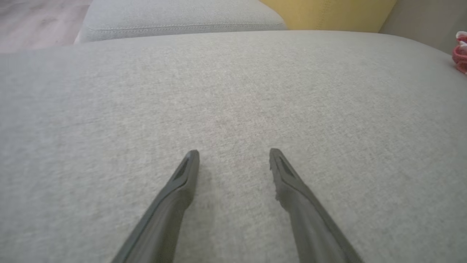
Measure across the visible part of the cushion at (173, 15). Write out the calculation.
Actual span ≈ 49.4 cm
Edge pixels: (83, 21), (272, 9)
Apparent span = √((272 − 83)² + (21 − 9)²) = 189 px
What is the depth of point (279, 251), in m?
0.083
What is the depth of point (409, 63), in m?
0.251
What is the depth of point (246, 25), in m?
0.461
